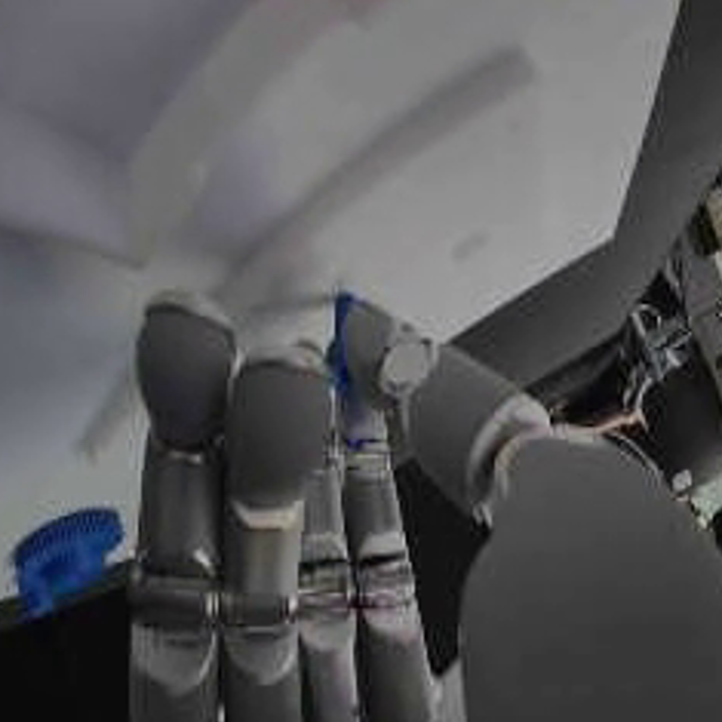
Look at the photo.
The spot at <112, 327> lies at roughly 0.106 m from the camera.
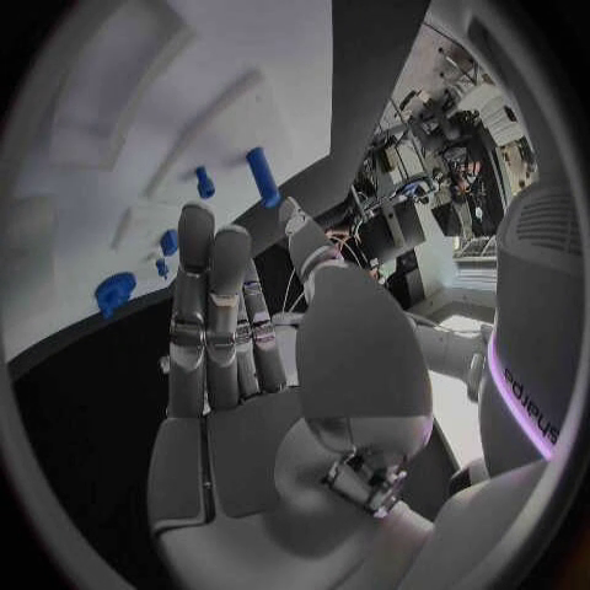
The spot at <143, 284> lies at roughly 0.218 m from the camera.
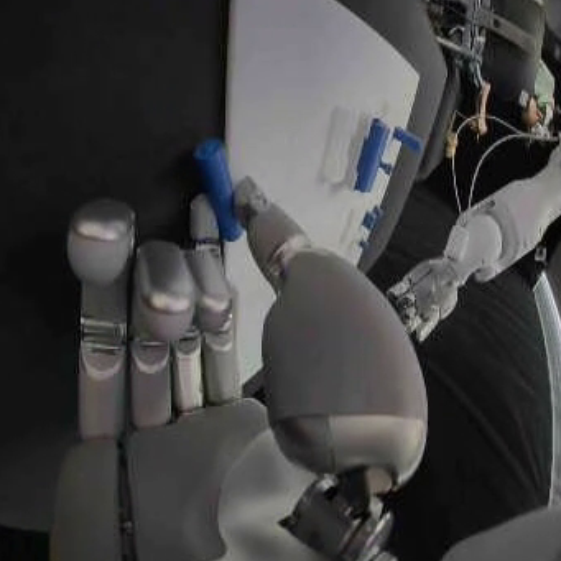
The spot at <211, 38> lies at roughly 0.075 m from the camera.
